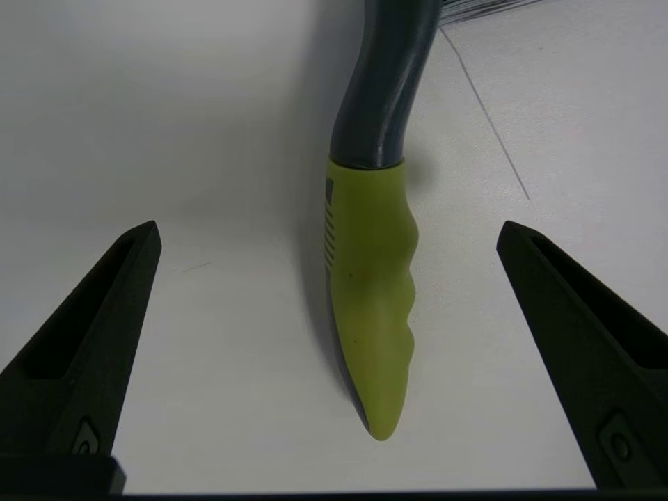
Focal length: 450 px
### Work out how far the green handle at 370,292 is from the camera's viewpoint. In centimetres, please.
13.7 centimetres

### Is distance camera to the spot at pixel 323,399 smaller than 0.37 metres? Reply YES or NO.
YES

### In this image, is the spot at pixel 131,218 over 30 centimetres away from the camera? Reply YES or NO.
NO

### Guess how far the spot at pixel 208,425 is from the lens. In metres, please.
0.193 metres

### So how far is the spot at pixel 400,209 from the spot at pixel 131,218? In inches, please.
3.7 inches

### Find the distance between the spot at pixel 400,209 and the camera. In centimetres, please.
12.9 centimetres

